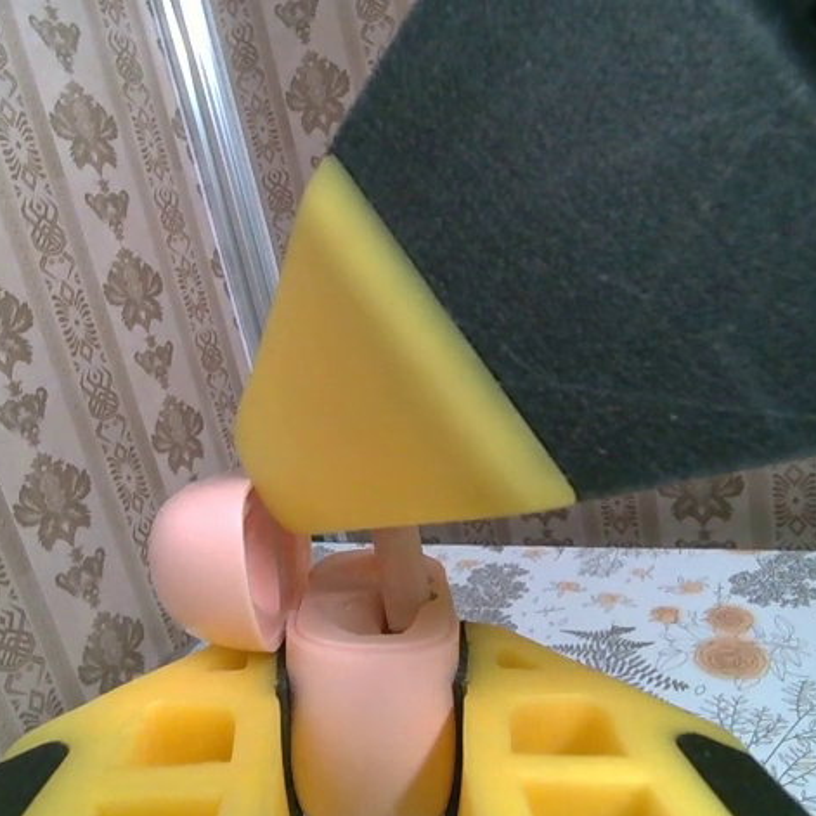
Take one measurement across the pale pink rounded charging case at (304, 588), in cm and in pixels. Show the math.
Actual size: about 4.2 cm
Edge pixels: (227, 476), (447, 796)
Size in the image = sqrt((447 - 227)^2 + (796 - 476)^2) = 388 px
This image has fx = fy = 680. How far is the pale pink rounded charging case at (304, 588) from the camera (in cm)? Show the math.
Distance = focal length * actual size / size in the image = 680 * 4.2 / 388 = 7.4 cm
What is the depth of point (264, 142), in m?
0.666
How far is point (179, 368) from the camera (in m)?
0.631
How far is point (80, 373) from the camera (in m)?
0.536
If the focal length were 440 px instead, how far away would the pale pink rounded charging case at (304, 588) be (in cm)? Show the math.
Distance = focal length * actual size / size in the image = 440 * 4.2 / 388 = 4.8 cm
